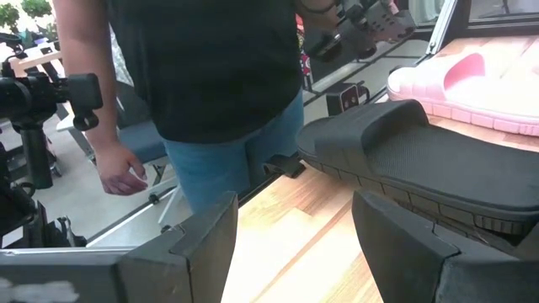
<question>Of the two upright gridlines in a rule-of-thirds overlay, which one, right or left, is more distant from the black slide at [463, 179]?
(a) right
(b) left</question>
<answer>b</answer>
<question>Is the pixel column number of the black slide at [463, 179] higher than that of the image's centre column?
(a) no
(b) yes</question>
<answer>b</answer>
